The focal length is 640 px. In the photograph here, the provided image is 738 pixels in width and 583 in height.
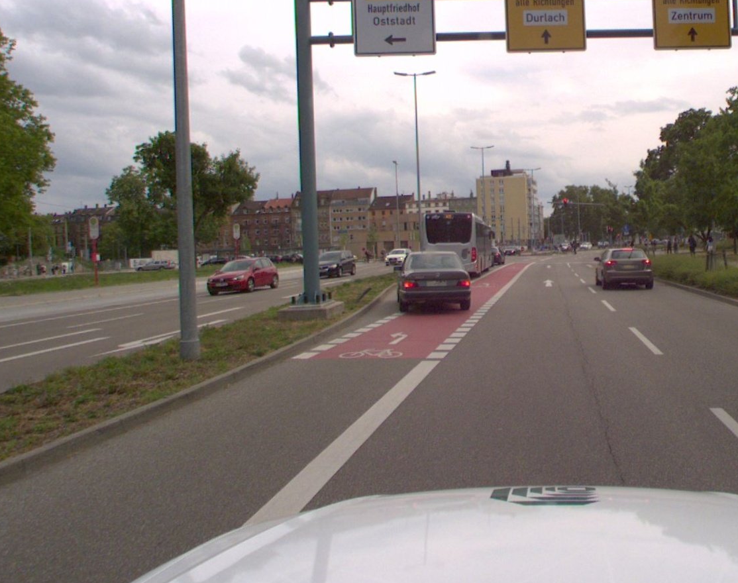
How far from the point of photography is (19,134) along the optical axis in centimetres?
4583

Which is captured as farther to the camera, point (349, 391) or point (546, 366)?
point (546, 366)

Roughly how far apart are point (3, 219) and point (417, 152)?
33086 mm

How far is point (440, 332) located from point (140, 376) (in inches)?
192

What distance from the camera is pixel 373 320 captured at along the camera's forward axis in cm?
1403

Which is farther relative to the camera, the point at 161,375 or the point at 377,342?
the point at 377,342

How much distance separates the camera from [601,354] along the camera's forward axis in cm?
853

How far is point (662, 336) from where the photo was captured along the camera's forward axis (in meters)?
9.72

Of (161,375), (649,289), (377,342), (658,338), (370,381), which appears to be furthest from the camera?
(649,289)

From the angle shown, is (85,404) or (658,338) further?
(658,338)

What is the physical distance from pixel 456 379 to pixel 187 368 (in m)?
3.52

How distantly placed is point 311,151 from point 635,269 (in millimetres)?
11545

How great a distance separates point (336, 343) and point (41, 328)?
442 inches

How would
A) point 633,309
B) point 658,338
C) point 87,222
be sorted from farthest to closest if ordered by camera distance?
point 87,222, point 633,309, point 658,338

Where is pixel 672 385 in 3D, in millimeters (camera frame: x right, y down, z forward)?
(3256, 1023, 6424)

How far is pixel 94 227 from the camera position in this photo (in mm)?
37164

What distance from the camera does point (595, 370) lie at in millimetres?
7485

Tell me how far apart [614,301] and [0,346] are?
13672mm

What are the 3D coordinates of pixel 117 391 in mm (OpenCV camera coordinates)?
(-2445, 984, 7652)

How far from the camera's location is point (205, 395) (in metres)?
7.37

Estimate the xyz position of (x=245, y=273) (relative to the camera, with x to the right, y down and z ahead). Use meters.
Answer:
(-4.80, -0.85, 29.61)

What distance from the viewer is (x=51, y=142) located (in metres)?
48.8

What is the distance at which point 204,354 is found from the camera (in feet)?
31.5
